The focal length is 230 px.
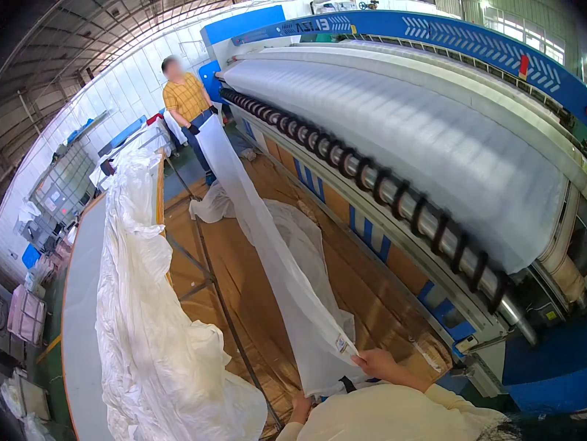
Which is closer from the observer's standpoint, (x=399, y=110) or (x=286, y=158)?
(x=399, y=110)

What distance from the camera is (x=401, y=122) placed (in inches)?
23.94

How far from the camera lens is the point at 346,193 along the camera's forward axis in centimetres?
144.2

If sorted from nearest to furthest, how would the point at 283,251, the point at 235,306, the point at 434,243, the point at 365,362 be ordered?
the point at 365,362 → the point at 434,243 → the point at 283,251 → the point at 235,306

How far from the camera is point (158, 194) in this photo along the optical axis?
130.2 cm

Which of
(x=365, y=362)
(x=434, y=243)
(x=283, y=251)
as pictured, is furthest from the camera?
(x=283, y=251)

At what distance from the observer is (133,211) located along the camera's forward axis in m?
1.033

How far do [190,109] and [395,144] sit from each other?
2.269 metres

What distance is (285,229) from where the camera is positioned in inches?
76.14

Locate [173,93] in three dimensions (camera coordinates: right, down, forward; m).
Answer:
(-1.267, -1.343, 1.849)

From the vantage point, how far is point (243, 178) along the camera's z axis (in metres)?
1.973

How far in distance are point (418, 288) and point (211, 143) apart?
2.367 metres

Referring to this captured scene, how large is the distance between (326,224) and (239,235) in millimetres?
827

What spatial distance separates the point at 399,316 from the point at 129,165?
2380mm

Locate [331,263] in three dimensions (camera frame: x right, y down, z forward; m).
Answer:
(0.284, 0.315, 1.638)

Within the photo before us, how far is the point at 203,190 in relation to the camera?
2.603m

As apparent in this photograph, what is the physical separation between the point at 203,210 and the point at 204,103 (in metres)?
1.220

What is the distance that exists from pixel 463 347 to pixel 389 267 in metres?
0.776

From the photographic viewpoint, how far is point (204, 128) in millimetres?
2257

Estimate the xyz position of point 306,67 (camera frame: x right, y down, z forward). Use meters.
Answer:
(0.071, -0.943, 1.151)

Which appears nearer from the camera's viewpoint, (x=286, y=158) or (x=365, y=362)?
(x=365, y=362)

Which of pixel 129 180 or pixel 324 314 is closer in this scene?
pixel 324 314

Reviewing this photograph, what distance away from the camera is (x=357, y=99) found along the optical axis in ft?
2.469
